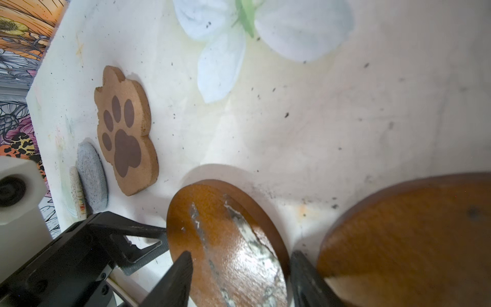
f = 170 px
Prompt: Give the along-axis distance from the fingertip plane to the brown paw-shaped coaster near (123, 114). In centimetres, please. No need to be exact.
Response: 11 centimetres

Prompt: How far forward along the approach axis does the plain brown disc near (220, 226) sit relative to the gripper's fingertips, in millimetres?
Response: 17 millimetres

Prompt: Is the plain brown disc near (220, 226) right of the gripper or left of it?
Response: left

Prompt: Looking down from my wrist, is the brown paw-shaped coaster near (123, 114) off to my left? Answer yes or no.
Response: yes

